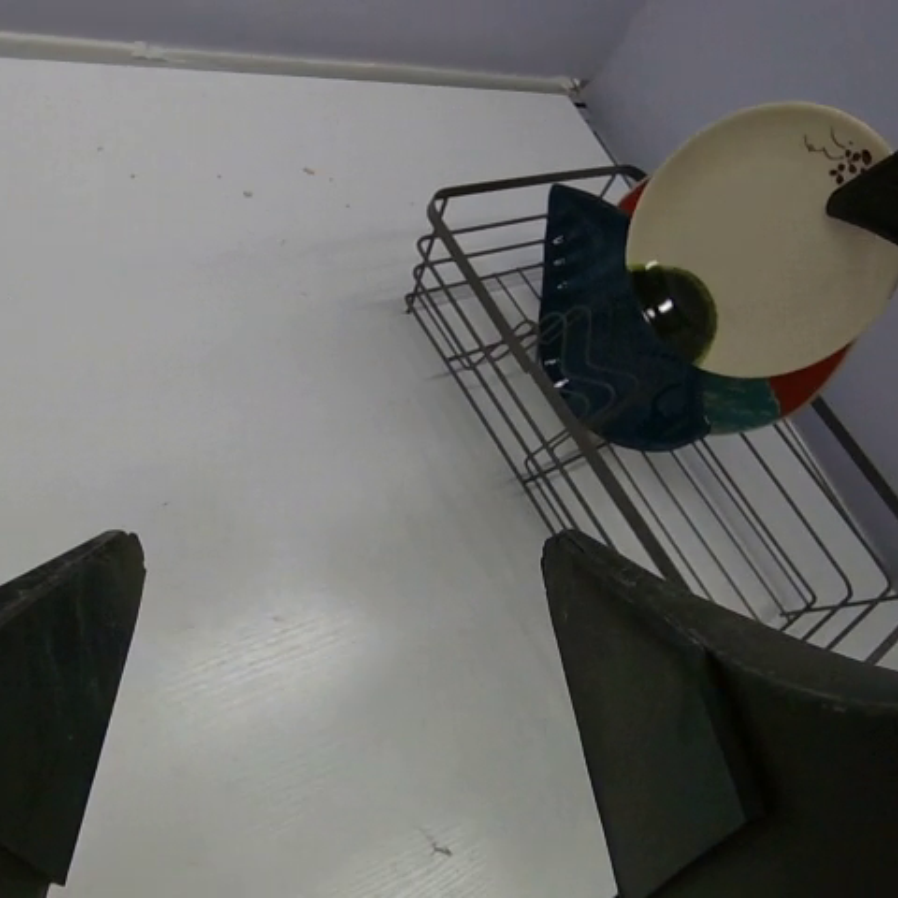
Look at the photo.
the cream plate located at (x=730, y=214) distance from fingertips:
39 centimeters
